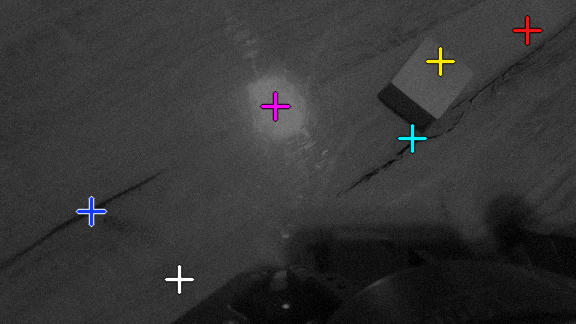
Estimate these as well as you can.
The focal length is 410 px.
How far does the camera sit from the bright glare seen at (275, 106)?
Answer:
22.9 cm.
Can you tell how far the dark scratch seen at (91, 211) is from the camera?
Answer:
22.7 cm.
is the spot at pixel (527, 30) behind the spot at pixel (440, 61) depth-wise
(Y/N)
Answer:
Y.
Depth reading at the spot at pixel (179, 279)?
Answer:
22.7 cm.
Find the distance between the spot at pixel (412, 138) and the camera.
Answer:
22.9 cm.
